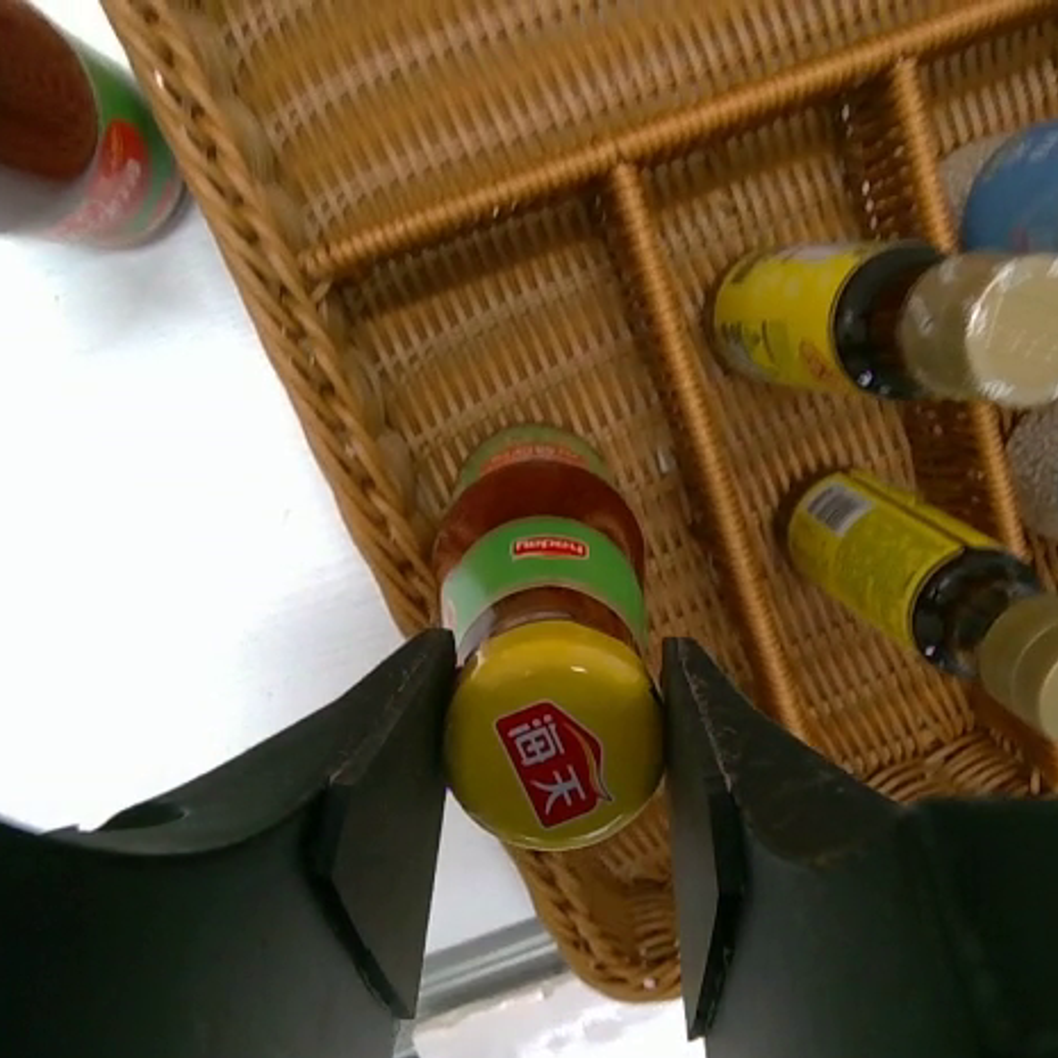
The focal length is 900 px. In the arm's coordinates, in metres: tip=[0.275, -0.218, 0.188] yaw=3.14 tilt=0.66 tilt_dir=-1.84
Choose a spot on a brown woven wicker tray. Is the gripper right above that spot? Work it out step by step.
Brown woven wicker tray: at (478, 205)
Spot straight below the gripper: (558, 655)
Offset right in the picture ≈ -0.002 m
Offset up in the picture ≈ 0.084 m
Picture right, in the arm's axes = (cos(yaw), sin(yaw)) = (cos(3.14), sin(3.14)) = (-1.000, 0.002)
Picture up, in the arm's axes = (-sin(yaw), cos(yaw)) = (-0.002, -1.000)
Move = offset right × picture right + offset up × picture up = -0.002 × (-1.000, 0.002) + 0.084 × (-0.002, -1.000) = (0.002, -0.084) m
Goal = tip + move = (0.275, -0.218) + (0.002, -0.084) = (0.277, -0.302) m
Length of the move = √(0.002² + (-0.084)²) = 0.084 m
Lined up (within 0.02 m)? 0.084 ≥ 0.02, so no
